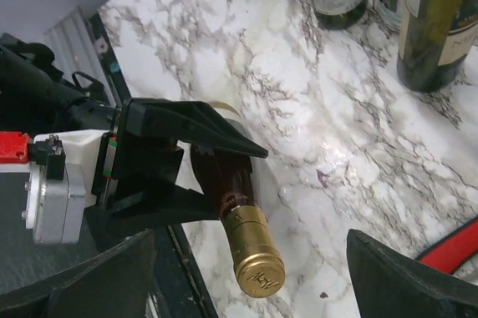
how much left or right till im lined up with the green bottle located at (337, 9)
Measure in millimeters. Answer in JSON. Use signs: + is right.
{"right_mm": 103}
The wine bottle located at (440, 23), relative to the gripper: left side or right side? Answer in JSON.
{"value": "right"}
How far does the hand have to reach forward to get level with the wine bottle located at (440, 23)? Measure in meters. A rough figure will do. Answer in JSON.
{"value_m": 0.22}
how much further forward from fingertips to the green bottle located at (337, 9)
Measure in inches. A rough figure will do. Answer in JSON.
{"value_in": 14}
